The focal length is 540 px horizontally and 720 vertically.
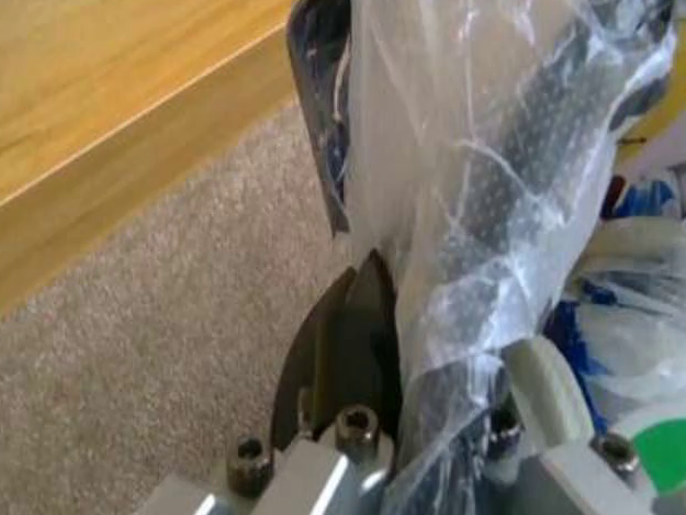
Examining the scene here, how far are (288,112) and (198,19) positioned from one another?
4.97 inches

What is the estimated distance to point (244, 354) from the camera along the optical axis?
0.377m

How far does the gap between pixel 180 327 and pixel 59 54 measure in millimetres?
145

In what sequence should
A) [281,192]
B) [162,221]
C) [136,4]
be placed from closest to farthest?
[136,4]
[162,221]
[281,192]

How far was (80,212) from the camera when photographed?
32.3 cm

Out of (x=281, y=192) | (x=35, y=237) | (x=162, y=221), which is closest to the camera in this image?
(x=35, y=237)

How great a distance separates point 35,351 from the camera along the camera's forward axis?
1.076ft

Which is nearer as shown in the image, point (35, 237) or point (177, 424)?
point (35, 237)

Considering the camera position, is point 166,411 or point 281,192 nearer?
point 166,411

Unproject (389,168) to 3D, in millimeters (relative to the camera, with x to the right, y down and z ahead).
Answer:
(11, -16, 133)

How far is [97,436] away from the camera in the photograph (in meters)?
0.324

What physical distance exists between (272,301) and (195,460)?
10.4 cm

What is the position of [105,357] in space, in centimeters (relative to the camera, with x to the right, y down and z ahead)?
(-15.3, 4.9, 34.2)

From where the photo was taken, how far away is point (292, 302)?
404 mm

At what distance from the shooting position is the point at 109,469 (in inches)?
12.58

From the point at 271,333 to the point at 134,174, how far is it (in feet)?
0.406

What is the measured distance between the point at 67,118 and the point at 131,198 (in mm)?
73

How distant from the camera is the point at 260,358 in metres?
0.379

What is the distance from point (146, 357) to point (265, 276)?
0.097 metres

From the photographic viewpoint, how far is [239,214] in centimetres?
41.5

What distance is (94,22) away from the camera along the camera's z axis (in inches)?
12.70

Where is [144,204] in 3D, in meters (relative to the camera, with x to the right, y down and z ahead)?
(-0.141, -0.028, 0.380)
